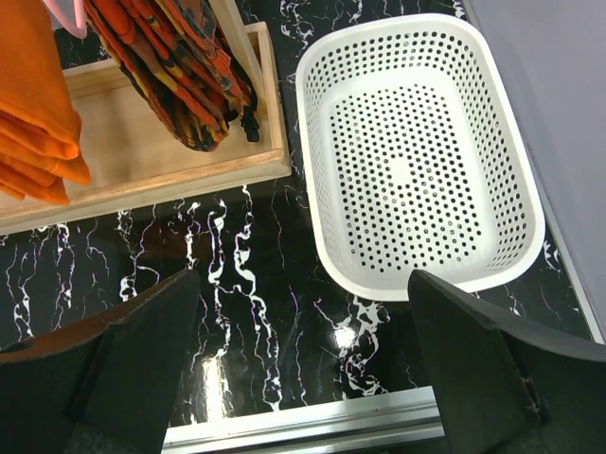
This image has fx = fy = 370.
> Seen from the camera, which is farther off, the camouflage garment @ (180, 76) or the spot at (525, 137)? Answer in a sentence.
Of the pair the camouflage garment @ (180, 76) and the spot at (525, 137), the one farther out is the spot at (525, 137).
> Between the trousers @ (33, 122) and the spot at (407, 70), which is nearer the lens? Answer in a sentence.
Of the spot at (407, 70) and the trousers @ (33, 122), the one in front from the camera's view is the trousers @ (33, 122).
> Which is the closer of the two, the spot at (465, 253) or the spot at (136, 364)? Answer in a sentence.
Comparing the spot at (465, 253) with the spot at (136, 364), the nearer to the camera is the spot at (136, 364).
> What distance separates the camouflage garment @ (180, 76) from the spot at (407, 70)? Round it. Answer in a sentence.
The camouflage garment @ (180, 76) and the spot at (407, 70) are 13 in apart.
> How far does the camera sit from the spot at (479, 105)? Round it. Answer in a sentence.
The range from the camera to the spot at (479, 105) is 18 in.
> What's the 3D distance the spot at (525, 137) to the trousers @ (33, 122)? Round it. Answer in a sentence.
The spot at (525, 137) and the trousers @ (33, 122) are 24 in apart.
